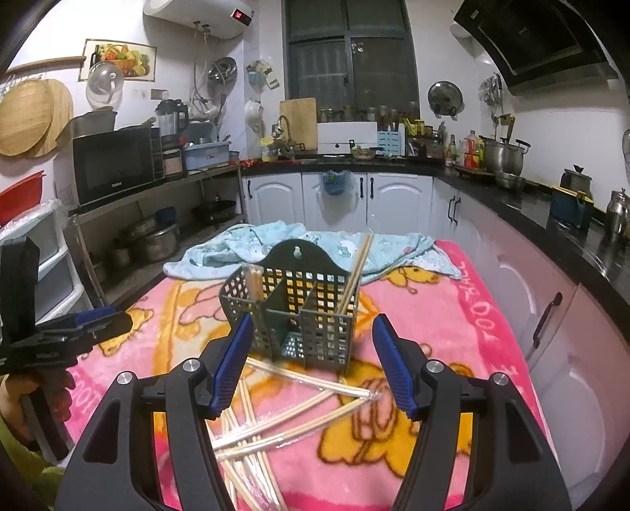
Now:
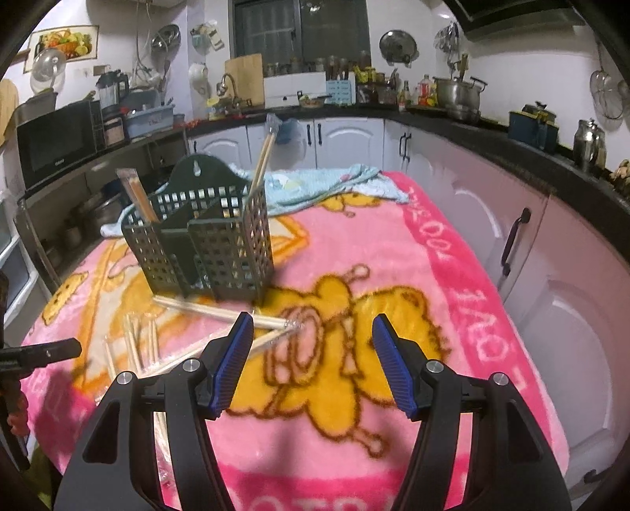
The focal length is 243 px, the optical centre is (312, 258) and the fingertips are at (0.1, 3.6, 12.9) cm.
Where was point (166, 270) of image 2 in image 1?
[259, 337]
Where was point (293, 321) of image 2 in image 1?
[374, 391]
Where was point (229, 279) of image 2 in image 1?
[322, 353]
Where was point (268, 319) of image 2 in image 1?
[354, 389]
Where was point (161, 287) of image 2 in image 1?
[250, 350]
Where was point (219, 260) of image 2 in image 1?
[319, 340]
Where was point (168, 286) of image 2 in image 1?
[256, 349]
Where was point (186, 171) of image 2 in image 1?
[286, 252]
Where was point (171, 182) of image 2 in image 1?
[265, 254]
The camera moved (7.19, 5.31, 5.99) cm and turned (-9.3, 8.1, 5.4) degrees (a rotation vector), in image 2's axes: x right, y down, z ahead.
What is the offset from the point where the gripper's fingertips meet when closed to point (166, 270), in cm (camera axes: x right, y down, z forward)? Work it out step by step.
Match in image 1: (259, 337)
Lens distortion: too large to triangulate
Depth by eye ≈ 26.3 cm
Right of the camera ≈ -18.3 cm
Down from the camera ≈ 1.5 cm
Offset = (right, down, depth) - fingertips = (-18.3, 1.5, 26.3) - (0.1, 3.6, 12.9) = (-18.4, -2.1, 13.4) cm
Is that point where the fingertips would close? no
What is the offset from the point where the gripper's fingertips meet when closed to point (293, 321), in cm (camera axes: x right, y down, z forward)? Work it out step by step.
Match in image 1: (374, 391)
Lens distortion: too large to triangulate
Depth by eye ≈ 24.8 cm
Right of the camera ≈ -2.1 cm
Down from the camera ≈ 6.6 cm
Offset = (right, down, depth) - fingertips = (-2.1, 6.6, 24.8) - (0.1, 3.6, 12.9) = (-2.2, 3.0, 11.9) cm
Is that point where the fingertips would close? no
